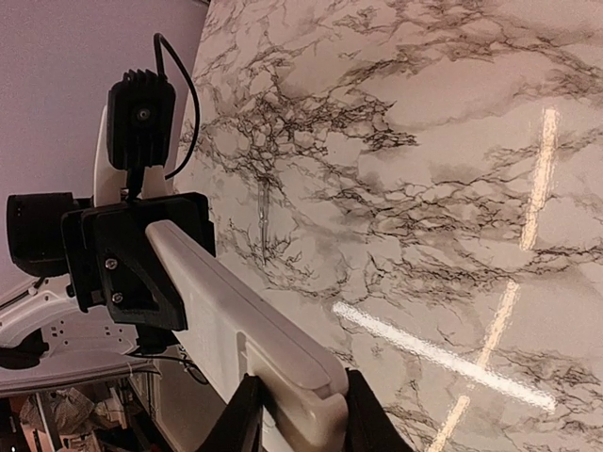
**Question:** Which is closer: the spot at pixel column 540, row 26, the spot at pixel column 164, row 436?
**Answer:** The spot at pixel column 540, row 26.

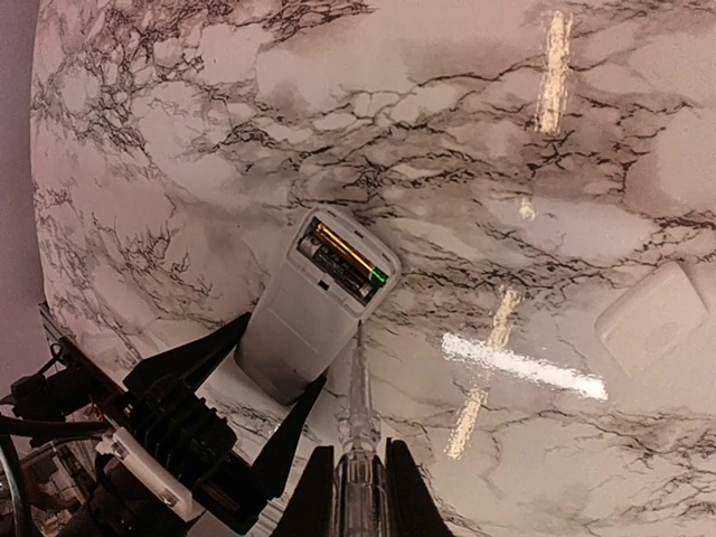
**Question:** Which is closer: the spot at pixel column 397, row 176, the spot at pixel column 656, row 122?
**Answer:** The spot at pixel column 656, row 122.

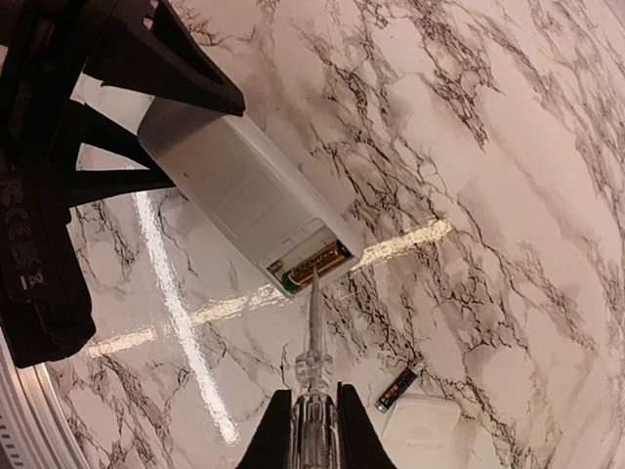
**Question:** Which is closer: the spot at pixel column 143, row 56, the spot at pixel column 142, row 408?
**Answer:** The spot at pixel column 143, row 56.

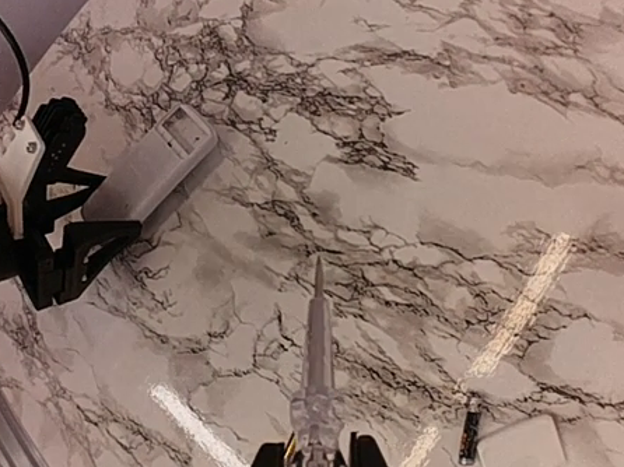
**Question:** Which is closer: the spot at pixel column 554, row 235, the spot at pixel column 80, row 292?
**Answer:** The spot at pixel column 554, row 235.

